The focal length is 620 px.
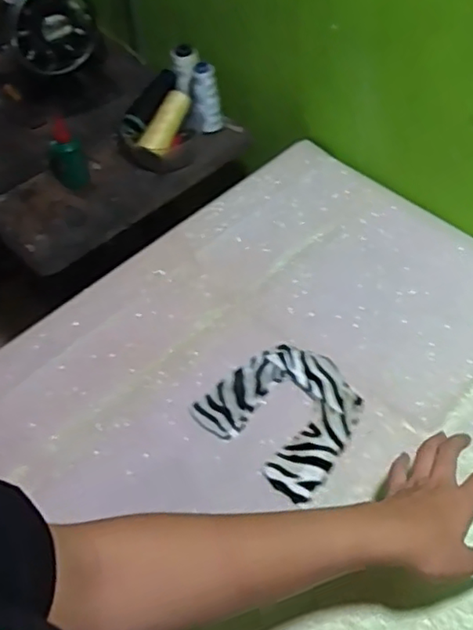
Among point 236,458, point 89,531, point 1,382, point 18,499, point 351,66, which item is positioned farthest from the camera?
point 351,66

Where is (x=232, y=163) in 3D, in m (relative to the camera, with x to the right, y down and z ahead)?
(-0.005, -0.239, 0.956)

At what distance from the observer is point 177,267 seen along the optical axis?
802mm

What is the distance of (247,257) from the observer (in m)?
0.804

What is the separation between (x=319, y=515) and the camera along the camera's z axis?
0.447 metres

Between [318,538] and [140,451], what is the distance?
279 millimetres

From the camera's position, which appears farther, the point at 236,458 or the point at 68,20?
the point at 68,20

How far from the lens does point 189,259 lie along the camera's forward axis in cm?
80.3

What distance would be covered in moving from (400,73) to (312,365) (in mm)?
388

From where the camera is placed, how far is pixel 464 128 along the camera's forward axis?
2.297 ft

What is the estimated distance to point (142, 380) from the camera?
2.334 feet

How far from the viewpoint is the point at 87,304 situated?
2.521 ft

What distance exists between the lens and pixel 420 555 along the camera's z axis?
17.69 inches

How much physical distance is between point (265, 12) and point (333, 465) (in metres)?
0.649

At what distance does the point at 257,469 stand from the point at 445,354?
24.7 centimetres

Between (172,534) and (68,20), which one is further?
(68,20)

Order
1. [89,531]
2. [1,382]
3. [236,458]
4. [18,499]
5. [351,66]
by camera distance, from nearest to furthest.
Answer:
[18,499] < [89,531] < [236,458] < [1,382] < [351,66]

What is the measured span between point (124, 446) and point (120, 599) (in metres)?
0.293

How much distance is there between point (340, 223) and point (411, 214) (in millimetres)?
102

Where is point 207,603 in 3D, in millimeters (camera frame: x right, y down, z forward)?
(-15, 170, 406)

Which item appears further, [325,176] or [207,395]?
[325,176]

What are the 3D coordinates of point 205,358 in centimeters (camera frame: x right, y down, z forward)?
(-3.3, 4.6, 72.2)

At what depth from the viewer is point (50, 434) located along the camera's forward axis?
681 mm
